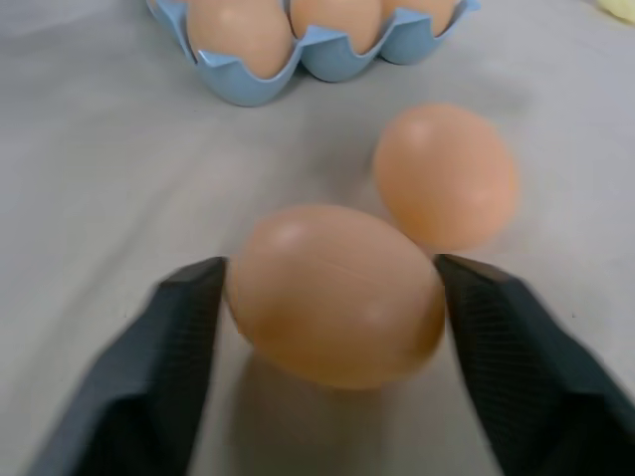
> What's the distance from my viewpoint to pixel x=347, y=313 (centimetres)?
8.0 cm
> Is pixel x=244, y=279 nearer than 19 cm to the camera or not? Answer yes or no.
Yes
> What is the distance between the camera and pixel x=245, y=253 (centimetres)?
9.3 cm
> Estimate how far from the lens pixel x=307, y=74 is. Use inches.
7.8 in
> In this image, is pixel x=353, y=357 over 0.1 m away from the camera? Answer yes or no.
No
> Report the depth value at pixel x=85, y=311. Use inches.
4.3 in
